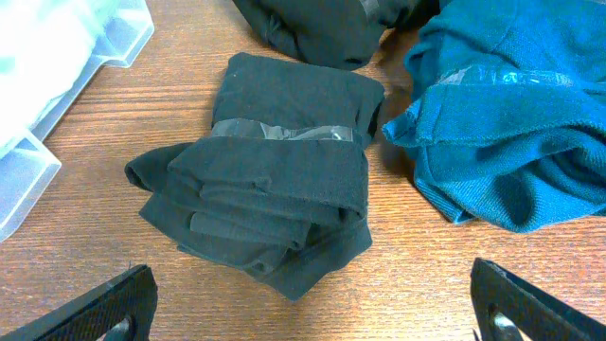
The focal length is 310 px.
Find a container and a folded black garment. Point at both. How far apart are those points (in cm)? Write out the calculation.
Container: at (57, 66), depth ≈ 22.2 cm
Folded black garment: at (276, 190), depth ≈ 15.8 cm
Difference in the image plane ≈ 18.6 cm
Depth difference = 22.2 - 15.8 = 6.4 cm
Distance = √(difference in the image plane² + depth difference²) = √(18.6² + 6.4²) = 19.7 cm
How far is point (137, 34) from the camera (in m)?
0.294
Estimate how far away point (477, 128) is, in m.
0.161
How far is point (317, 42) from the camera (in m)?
0.248
